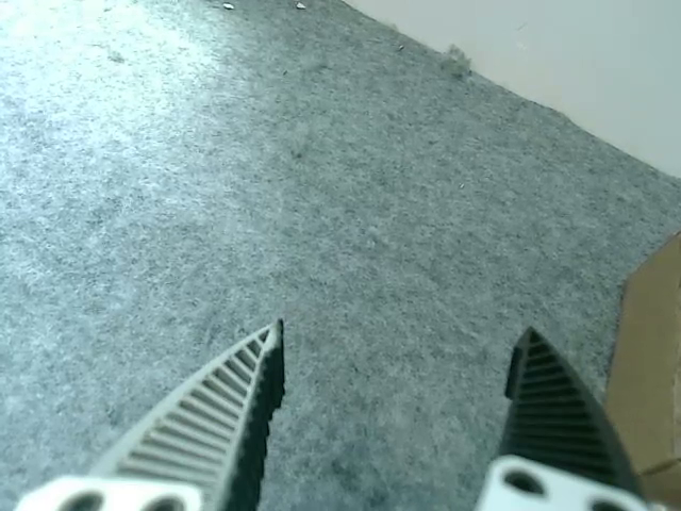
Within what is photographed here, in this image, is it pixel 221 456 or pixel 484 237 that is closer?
pixel 221 456

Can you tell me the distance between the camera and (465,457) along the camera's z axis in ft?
0.701

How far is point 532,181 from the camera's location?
1.202ft

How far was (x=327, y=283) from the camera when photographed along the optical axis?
256 millimetres

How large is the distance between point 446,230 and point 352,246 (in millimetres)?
68

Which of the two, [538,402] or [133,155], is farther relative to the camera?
[133,155]

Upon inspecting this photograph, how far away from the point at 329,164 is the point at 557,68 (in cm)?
25.5

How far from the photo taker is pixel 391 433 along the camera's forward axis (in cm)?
21.2

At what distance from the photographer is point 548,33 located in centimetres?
42.0

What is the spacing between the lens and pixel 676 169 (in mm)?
422

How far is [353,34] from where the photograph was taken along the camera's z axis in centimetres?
45.4

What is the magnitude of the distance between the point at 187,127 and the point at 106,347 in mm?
159

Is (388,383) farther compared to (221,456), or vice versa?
(388,383)

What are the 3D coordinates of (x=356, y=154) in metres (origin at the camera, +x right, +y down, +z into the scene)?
(0.013, -0.072, 0.335)

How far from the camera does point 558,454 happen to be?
8.3cm

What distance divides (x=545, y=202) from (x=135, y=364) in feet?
0.960

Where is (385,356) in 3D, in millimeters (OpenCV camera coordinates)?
(23, 48, 236)
